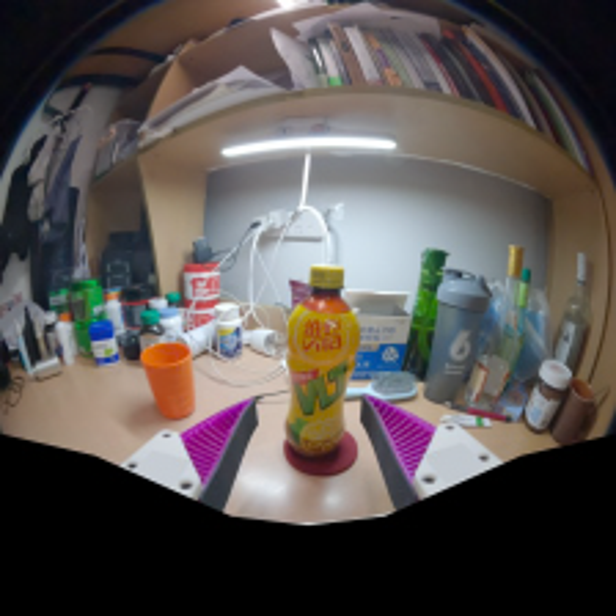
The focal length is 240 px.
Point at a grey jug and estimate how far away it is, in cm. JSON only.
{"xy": [463, 342], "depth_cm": 31.0}
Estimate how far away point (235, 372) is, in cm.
42.9
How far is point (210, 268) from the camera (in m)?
0.562
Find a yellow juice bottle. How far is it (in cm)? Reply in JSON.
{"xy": [320, 361], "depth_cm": 17.8}
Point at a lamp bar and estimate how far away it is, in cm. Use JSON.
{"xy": [309, 144], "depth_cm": 33.7}
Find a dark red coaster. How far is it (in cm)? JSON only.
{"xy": [323, 455], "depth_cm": 23.0}
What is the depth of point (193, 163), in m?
0.480
